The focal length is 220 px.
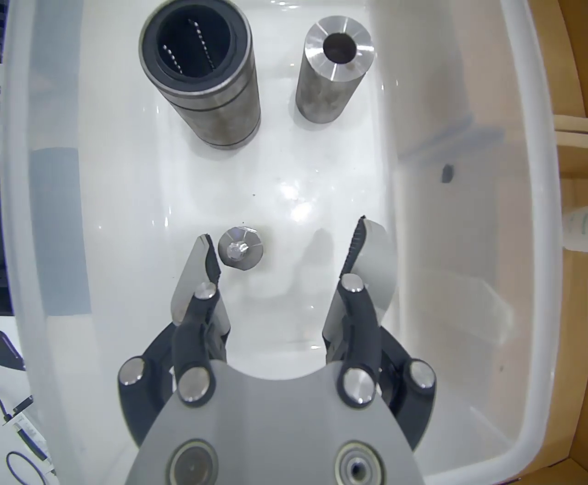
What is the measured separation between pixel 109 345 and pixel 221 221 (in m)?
0.13

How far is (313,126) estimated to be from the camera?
164mm

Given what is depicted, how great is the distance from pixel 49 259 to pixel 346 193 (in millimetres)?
235

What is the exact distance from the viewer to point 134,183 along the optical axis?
0.525 ft

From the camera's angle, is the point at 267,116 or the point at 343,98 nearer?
the point at 343,98

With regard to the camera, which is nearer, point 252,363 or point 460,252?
point 460,252

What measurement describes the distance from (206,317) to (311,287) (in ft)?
0.35

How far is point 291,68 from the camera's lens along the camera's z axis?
161 mm

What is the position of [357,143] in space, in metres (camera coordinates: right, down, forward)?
(0.054, -0.070, 0.166)

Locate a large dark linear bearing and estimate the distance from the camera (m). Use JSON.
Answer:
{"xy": [202, 78], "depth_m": 0.093}

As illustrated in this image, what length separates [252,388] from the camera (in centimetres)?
5.7

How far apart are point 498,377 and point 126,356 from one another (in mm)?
242

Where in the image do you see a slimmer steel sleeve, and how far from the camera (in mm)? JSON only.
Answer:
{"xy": [333, 69], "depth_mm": 112}

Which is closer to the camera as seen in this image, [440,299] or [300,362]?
[440,299]

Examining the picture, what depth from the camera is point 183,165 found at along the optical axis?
16.1cm

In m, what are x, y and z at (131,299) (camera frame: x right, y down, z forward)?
(-0.118, 0.050, 0.165)

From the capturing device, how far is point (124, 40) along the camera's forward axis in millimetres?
151

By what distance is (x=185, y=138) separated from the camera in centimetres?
16.0

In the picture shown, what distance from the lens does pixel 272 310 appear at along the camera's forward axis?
0.17 m

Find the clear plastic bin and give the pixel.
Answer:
(528, 221)
